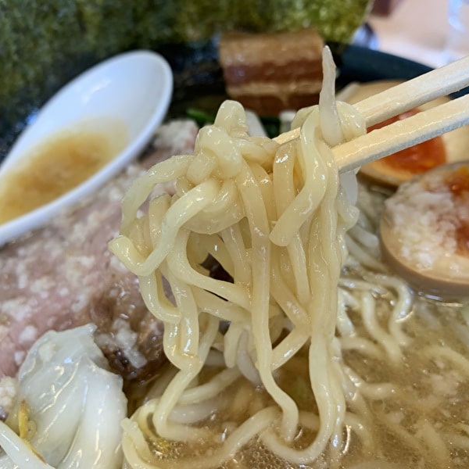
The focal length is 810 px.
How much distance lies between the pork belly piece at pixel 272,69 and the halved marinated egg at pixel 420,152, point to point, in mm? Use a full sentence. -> A straight line from the pork belly piece at pixel 272,69 to the halved marinated egg at pixel 420,152 would be 60 mm long.
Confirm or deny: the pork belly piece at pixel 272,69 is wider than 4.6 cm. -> No
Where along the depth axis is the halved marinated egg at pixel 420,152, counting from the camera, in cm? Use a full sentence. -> Along the camera's viewing axis, the halved marinated egg at pixel 420,152 is 26.5 cm out.
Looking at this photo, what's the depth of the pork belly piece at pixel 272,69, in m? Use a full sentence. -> The distance from the camera to the pork belly piece at pixel 272,69 is 0.285 m.
